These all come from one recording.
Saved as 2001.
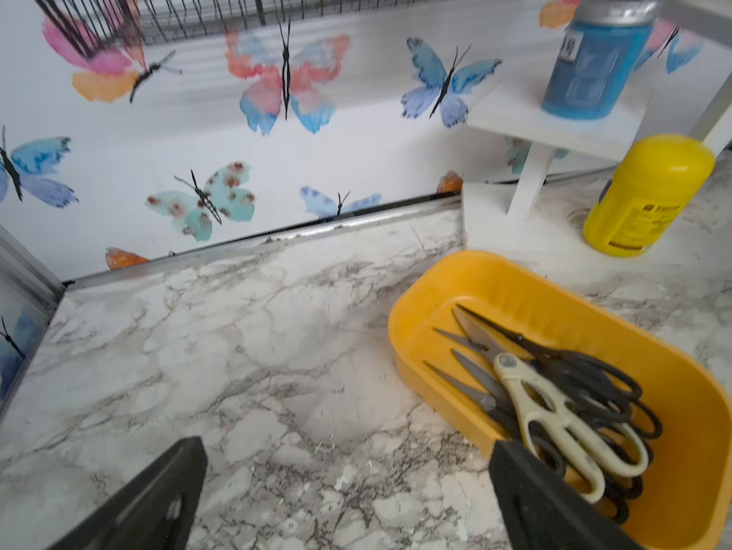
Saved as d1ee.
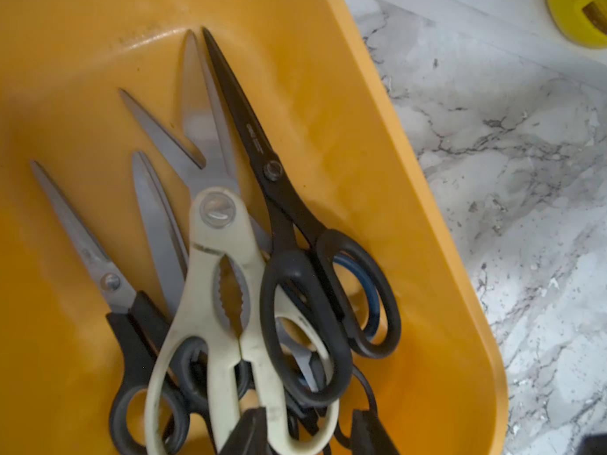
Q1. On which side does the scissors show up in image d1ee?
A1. left

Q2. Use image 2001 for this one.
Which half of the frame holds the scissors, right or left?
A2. right

